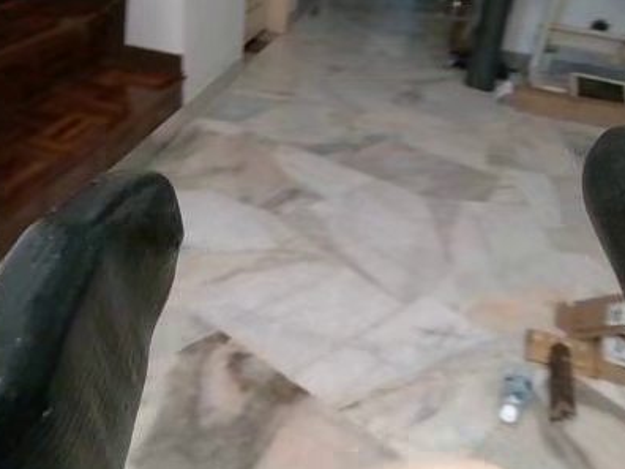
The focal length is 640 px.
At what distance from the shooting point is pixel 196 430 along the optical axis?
3.441 feet

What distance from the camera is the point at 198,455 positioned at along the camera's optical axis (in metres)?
1.011

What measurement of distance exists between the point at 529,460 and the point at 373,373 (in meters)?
0.299

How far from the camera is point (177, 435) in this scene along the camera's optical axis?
3.408 ft

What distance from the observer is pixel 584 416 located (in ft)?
3.895

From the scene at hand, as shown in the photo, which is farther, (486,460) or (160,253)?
(486,460)

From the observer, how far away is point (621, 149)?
0.299 ft

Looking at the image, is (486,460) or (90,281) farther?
(486,460)

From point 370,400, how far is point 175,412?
33.6cm

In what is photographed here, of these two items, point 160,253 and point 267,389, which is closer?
point 160,253

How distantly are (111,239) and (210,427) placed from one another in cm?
104.0

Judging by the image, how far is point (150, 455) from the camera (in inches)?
39.39

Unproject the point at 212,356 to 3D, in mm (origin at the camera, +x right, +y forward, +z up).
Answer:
(-185, 1190, -223)

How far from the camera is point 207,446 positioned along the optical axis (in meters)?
1.030

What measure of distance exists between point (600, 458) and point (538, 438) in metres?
0.103

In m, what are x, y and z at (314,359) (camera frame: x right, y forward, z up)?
(0.004, 1.216, -0.233)

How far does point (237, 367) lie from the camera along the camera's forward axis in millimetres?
1176

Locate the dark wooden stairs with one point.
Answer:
(54, 119)
